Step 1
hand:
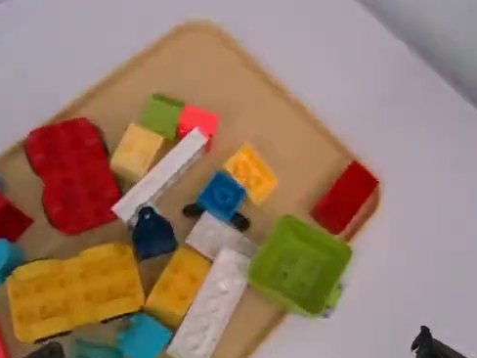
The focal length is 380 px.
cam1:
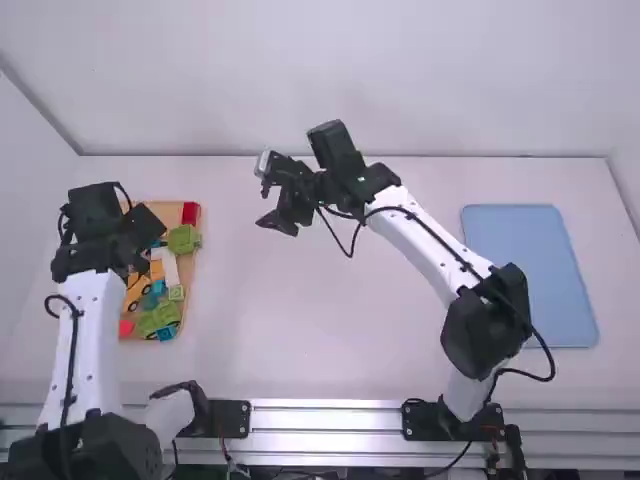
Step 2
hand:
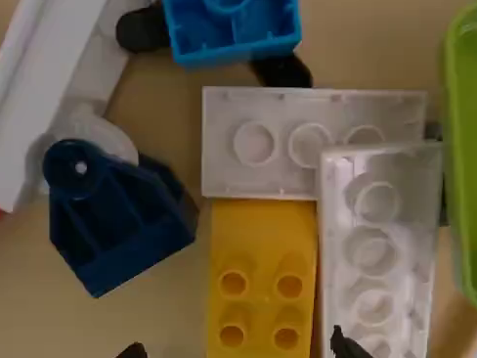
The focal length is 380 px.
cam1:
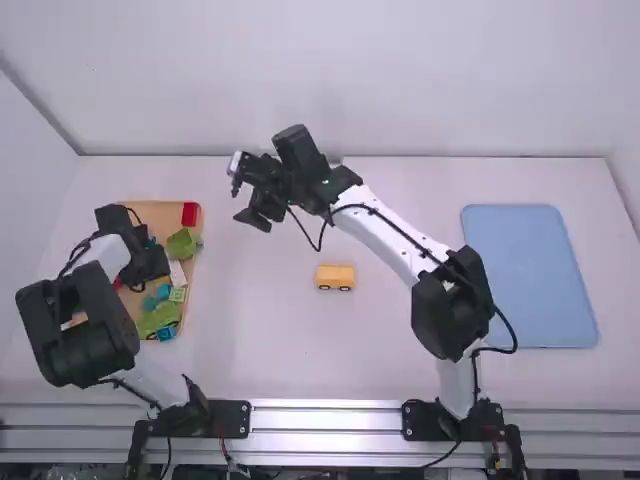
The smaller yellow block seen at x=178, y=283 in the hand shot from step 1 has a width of 0.032m.
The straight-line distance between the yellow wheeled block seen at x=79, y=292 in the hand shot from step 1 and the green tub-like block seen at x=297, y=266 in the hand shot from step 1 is 0.173m.
